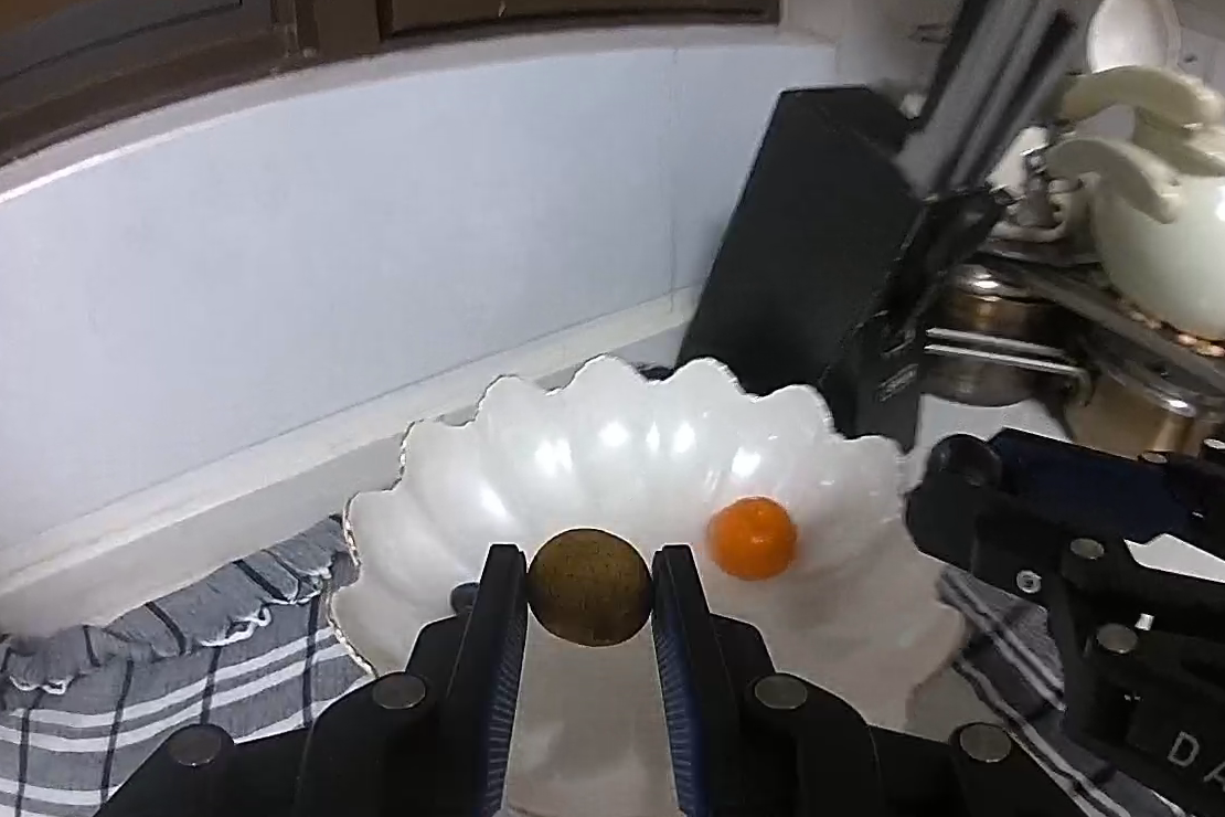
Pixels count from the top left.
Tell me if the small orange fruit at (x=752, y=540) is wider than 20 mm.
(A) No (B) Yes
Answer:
(B)
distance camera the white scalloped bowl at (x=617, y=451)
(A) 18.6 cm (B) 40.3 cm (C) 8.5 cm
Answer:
(B)
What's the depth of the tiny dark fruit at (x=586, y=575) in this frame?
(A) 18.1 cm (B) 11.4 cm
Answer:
(B)
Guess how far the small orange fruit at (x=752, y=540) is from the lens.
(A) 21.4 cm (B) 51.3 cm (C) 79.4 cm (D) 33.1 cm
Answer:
(D)
